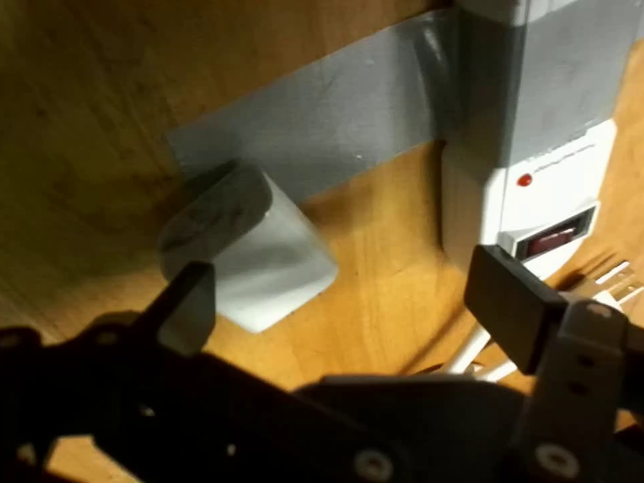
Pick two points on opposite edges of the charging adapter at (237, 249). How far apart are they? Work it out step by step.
True size ≈ 4.9 cm
Edges: (193, 201), (293, 310)
Apparent size = √((293 − 193)² + (310 − 201)²) = 148 px
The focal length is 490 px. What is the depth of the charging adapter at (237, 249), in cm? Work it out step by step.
Distance from the camera = focal length × true size ÷ apparent size = 490 × 4.9 ÷ 148 = 16.2 cm
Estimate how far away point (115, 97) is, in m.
0.133
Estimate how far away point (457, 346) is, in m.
0.283
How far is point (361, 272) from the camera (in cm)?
21.5
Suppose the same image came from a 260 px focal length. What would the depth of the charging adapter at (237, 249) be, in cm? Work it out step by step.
Distance from the camera = focal length × true size ÷ apparent size = 260 × 4.9 ÷ 148 = 8.6 cm
